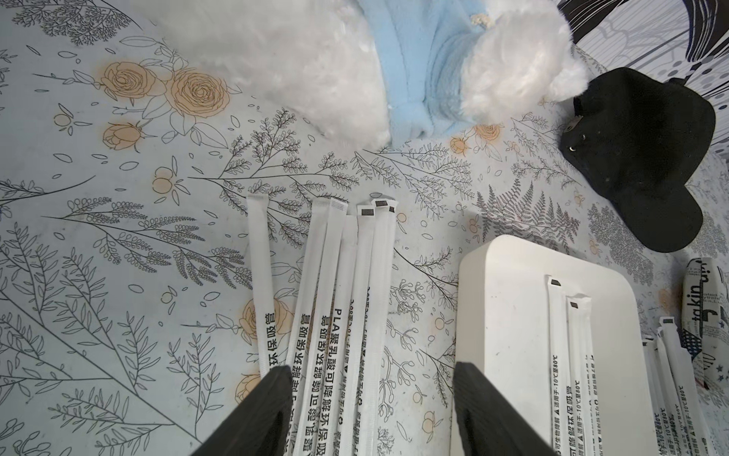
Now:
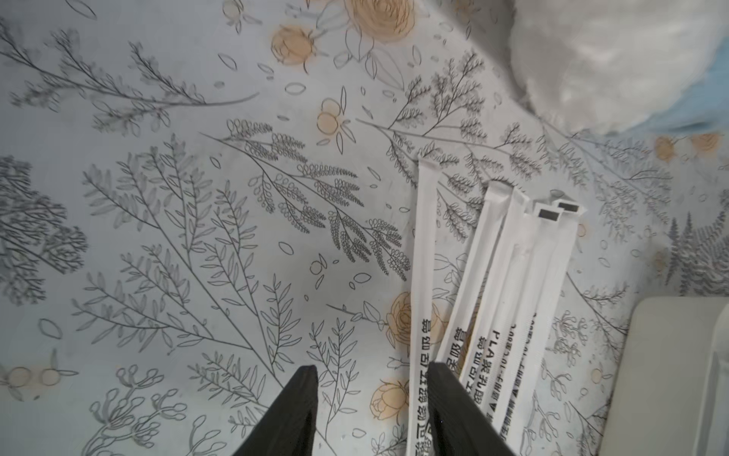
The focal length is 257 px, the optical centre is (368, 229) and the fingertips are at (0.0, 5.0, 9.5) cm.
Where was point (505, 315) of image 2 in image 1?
[343, 294]
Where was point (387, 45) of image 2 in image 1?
[208, 118]
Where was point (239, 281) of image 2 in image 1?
[92, 325]
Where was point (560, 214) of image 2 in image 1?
[375, 209]
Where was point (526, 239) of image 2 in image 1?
[353, 234]
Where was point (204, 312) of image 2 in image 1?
[60, 358]
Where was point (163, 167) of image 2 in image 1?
[8, 249]
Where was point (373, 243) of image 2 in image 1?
[218, 267]
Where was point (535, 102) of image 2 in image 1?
[331, 137]
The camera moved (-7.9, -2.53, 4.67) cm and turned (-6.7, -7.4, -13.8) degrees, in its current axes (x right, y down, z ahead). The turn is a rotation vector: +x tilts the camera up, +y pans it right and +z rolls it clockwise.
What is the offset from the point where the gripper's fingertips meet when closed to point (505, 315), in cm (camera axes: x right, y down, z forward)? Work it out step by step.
Same point in image 1: (343, 294)
Lens distortion: small
Without the rotation = (343, 294) rotated by (6.7, 7.4, 13.8) degrees = (365, 259)
Disparity in x = 365 − 505 = -140 px
Pixels from centre = 365 − 368 = -3 px
Depth = (focal length × move right − pixels from centre × move ahead) / disparity = (257 × (-7.9) − (-3) × 4.67) / (-140) = (-2030.3 − (-14.01)) / (-140) = -2016.29 / (-140) = 14.4 cm
Right of the camera ≈ 7.7 cm
Down from the camera ≈ 4.5 cm
From the fingertips = (right, down, depth) − fingertips = (7.7, 4.5, 14.4) − (0.0, 5.0, 9.5) = (7.7, -0.5, 4.9) cm
Is that point where the fingertips would close? no
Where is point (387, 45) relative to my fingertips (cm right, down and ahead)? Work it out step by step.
Same point in image 1: (208, 118)
Lens distortion: small
Without the rotation = (208, 118) rotated by (6.7, 7.4, 13.8) degrees = (276, 57)
Disparity in x = 276 − 387 = -111 px
Pixels from centre = 276 − 368 = -92 px
Depth = (focal length × move right − pixels from centre × move ahead) / disparity = (257 × (-7.9) − (-92) × 4.67) / (-111) = (-2030.3 − (-429.64)) / (-111) = -1600.66 / (-111) = 14.4 cm
Right of the camera ≈ 1.1 cm
Down from the camera ≈ -9.7 cm
From the fingertips = (right, down, depth) − fingertips = (1.1, -9.7, 14.4) − (0.0, 5.0, 9.5) = (1.1, -14.7, 4.9) cm
Is that point where the fingertips would close? no
